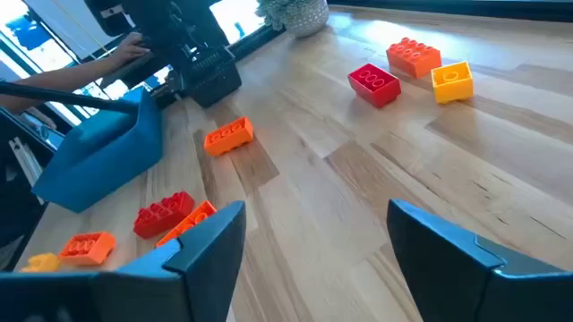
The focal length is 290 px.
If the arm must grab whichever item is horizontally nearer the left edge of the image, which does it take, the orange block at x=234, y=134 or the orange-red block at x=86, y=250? the orange-red block
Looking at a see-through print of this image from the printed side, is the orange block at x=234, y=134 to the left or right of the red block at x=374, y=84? left
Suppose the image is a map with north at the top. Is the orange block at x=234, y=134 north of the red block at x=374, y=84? no
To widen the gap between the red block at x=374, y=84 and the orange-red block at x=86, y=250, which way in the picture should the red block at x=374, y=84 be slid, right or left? right
